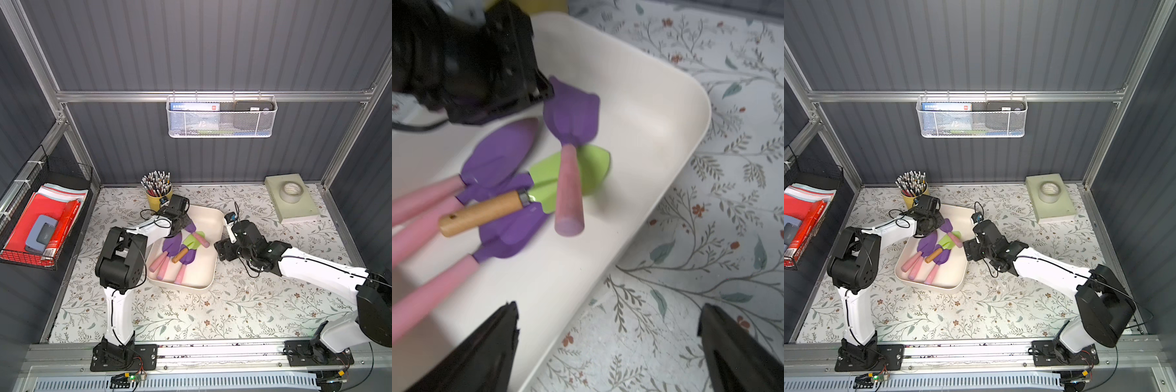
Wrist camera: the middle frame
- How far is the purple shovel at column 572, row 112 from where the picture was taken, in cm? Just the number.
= 27.3
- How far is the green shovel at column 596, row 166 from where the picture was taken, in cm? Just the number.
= 26.3
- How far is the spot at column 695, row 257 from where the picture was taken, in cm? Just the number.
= 21.4
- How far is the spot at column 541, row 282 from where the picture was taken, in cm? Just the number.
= 23.7
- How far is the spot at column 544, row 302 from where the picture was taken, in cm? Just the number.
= 22.9
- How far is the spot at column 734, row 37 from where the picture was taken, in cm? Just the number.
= 29.9
